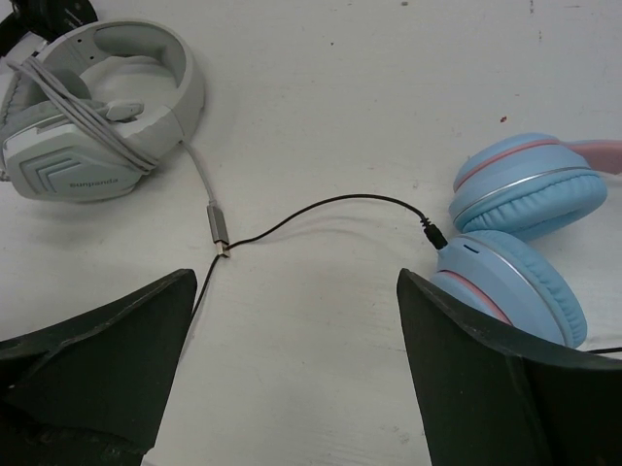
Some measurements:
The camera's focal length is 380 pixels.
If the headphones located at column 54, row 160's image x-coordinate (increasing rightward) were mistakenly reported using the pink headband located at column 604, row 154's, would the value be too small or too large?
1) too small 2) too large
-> 2) too large
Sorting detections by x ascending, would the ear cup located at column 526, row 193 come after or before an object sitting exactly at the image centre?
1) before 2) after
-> 2) after
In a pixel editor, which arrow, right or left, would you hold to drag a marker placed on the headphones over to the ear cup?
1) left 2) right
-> 2) right
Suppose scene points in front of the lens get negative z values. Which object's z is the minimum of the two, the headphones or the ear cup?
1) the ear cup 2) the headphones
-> 2) the headphones
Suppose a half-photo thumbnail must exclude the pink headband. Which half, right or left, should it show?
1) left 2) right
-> 1) left
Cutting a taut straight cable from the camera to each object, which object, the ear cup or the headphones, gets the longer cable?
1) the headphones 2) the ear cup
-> 1) the headphones
